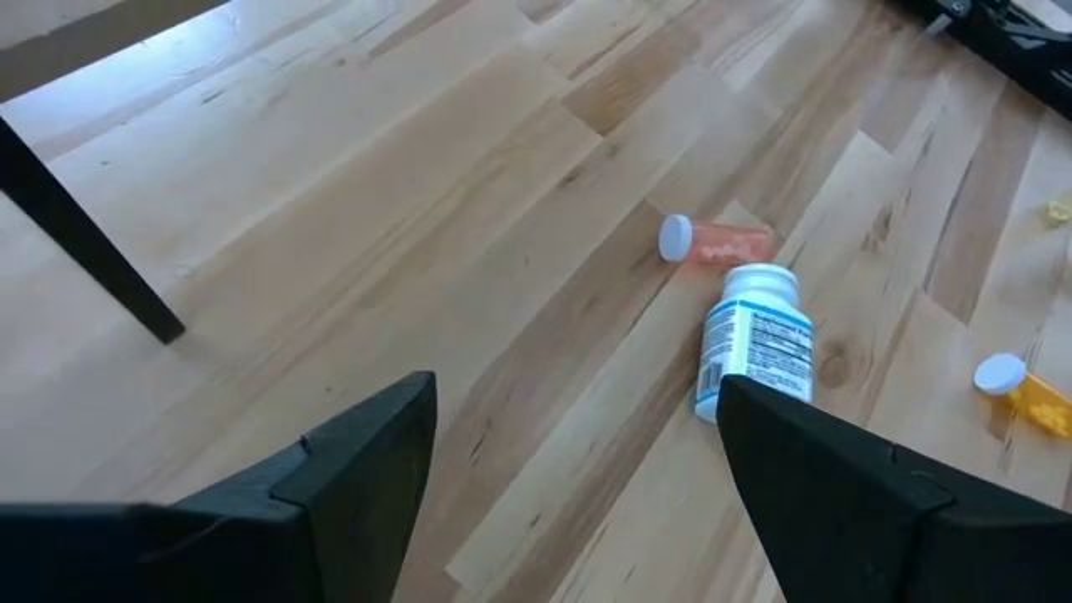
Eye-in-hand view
<question>Which would survive longer if the image were gradually cropped from the left: the white bottle @ [757, 329] or the cap @ [1002, 369]?</question>
<answer>The cap.</answer>
<question>If the white bottle @ [757, 329] swapped spots with whatever lies at the centre of the frame, would the white bottle @ [757, 329] head right or left?</question>
<answer>Left.</answer>
<question>To push the cap @ [1002, 369] aside, should the gripper travel along the left or right part of the frame?</question>
<answer>Right.</answer>
